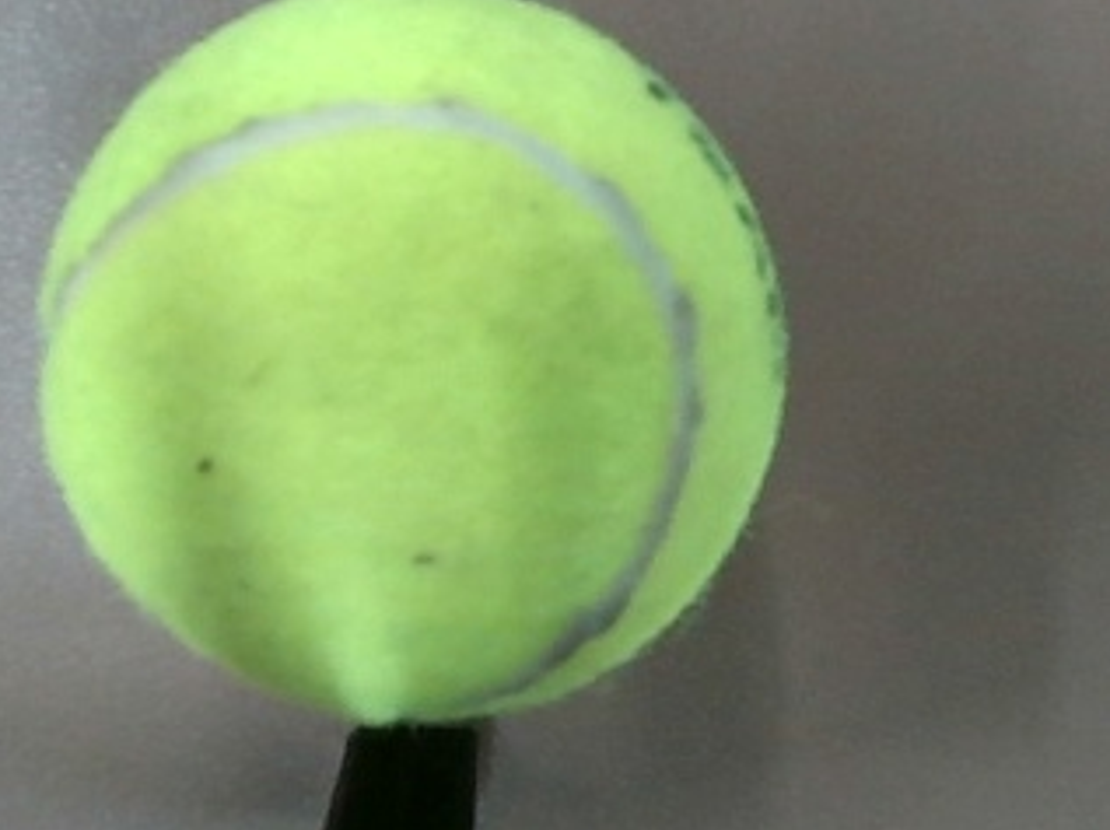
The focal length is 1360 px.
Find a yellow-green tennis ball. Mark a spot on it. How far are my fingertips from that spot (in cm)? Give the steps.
Where the fingertips would meet: at (408, 805), depth ≈ 16.4 cm
Yellow-green tennis ball: at (418, 330), depth ≈ 10.0 cm
Ahead = object depth - fingertip depth = 10.0 - 16.4 = -6.4 cm
Right of the fingertips ≈ 0.5 cm
Down from the fingertips ≈ -5.9 cm
Straight-line distance = √(ahead² + right² + down²) = √((-6.4)² + 0.5² + (-5.9)²) = 8.7 cm
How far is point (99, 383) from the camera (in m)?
0.105
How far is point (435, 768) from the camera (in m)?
0.148
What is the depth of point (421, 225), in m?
0.100
